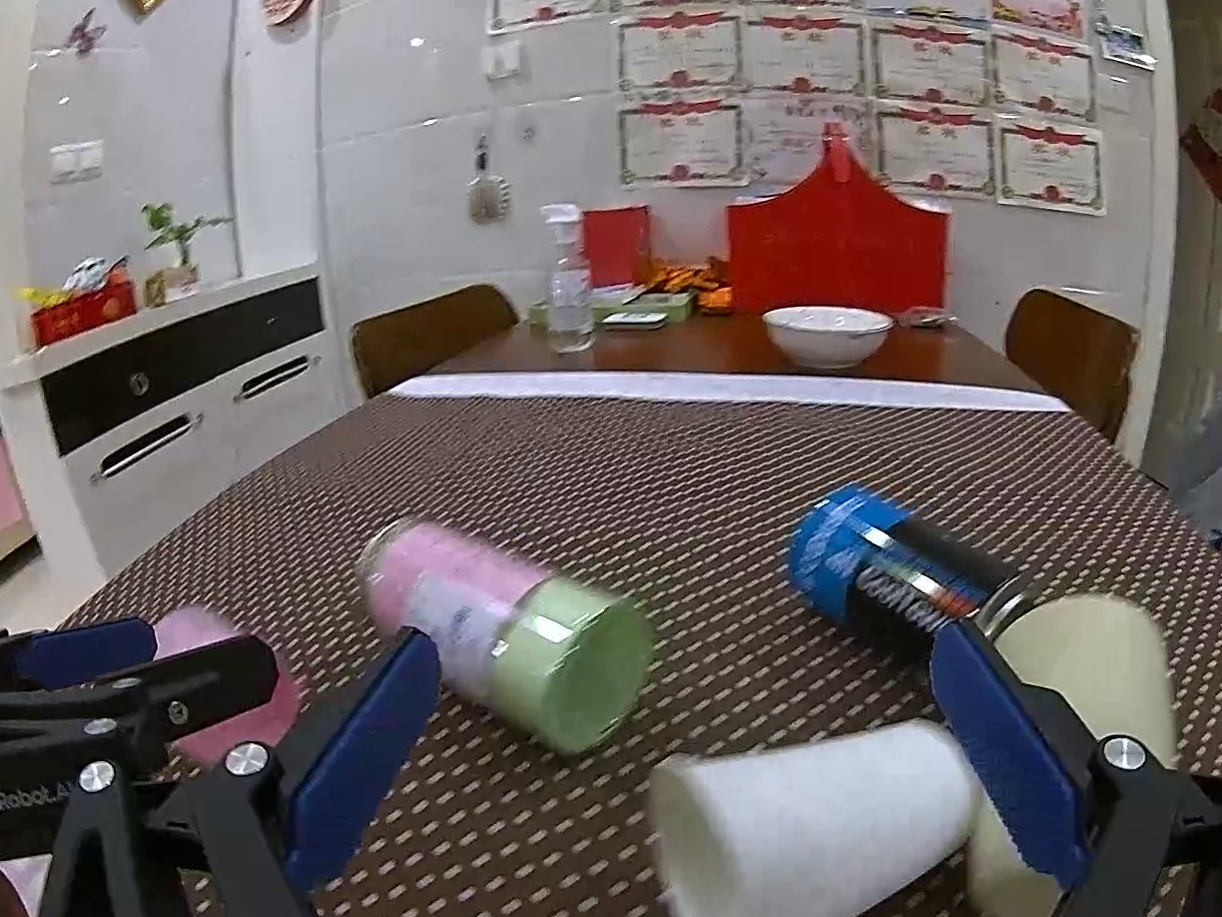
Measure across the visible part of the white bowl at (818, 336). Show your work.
True size: about 14.8 cm
Edge pixels: (770, 334), (883, 341)
Size in pixels = sqrt((883 - 770)^2 + (341 - 334)^2) = 113 px
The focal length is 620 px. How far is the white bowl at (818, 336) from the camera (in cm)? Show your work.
Distance = focal length * true size / size in pixels = 620 * 14.8 / 113 = 81.2 cm
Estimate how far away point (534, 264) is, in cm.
136.6
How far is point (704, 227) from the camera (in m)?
1.28
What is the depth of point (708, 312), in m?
1.14
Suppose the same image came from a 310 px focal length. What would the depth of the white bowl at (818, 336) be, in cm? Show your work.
Distance = focal length * true size / size in pixels = 310 * 14.8 / 113 = 40.6 cm
